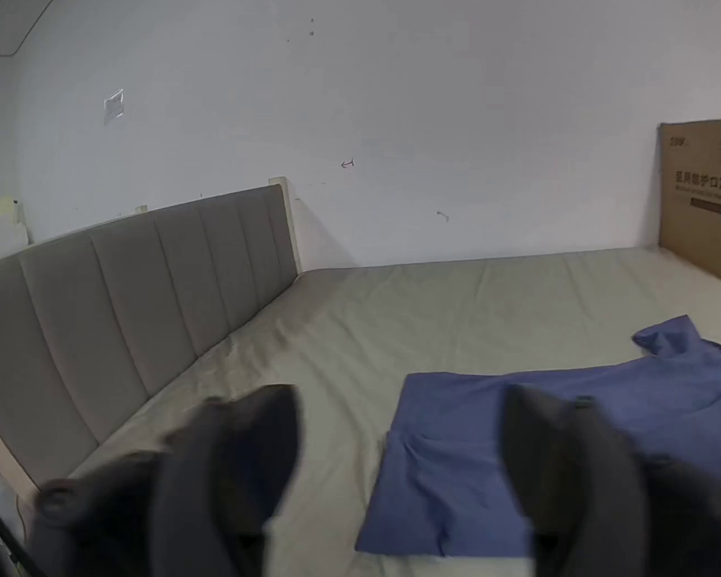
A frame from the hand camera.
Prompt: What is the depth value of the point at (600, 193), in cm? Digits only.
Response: 90

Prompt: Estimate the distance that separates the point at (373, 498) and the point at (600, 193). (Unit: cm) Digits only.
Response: 120

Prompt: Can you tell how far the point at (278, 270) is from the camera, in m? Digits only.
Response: 1.09

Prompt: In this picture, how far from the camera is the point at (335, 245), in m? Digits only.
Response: 1.25

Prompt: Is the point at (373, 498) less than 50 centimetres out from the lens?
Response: Yes

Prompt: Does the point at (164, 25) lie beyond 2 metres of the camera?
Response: No

